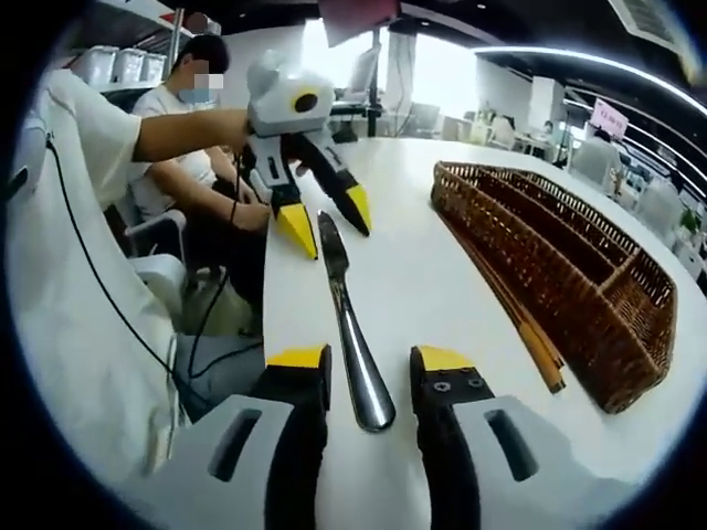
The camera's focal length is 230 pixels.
the brown wicker cutlery basket seen at (x=518, y=260) camera depth (mm)	167
the knife seen at (x=351, y=331) camera depth (mm)	139
the seated person seen at (x=199, y=194) camera depth (mm)	537
the spot at pixel (x=275, y=352) camera depth (mm)	123
the spot at pixel (x=319, y=113) camera depth (mm)	199
the thin wooden strip seen at (x=518, y=320) camera depth (mm)	143
